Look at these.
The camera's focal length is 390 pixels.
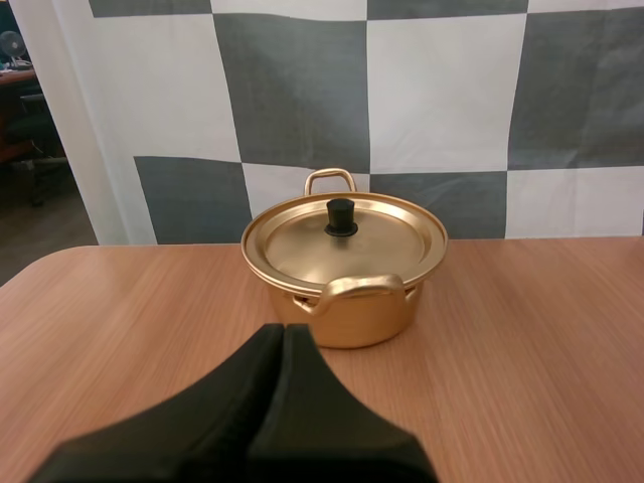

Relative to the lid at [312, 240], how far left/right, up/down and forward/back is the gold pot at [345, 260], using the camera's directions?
right: 2.6 cm, down: 1.5 cm and back: 2.7 cm
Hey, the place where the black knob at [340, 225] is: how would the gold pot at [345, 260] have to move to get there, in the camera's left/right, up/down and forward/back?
left: 0.3 cm, up: 2.8 cm and forward: 2.4 cm
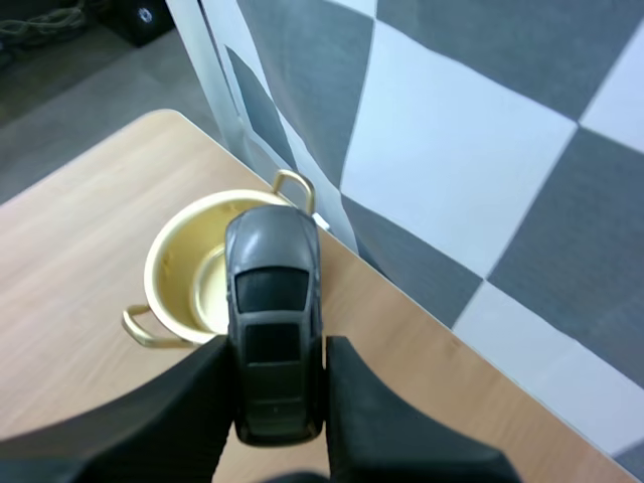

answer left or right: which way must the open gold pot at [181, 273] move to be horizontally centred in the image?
right
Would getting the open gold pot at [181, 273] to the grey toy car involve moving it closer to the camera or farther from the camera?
closer
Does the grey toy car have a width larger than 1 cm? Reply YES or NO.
YES
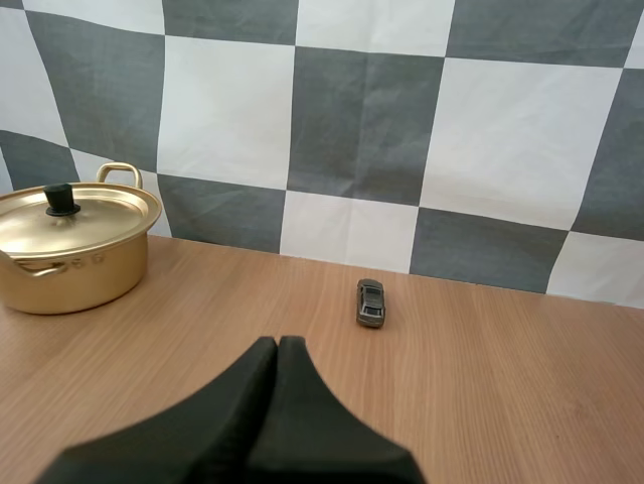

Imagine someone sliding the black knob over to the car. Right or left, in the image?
right
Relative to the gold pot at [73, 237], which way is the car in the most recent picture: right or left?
right
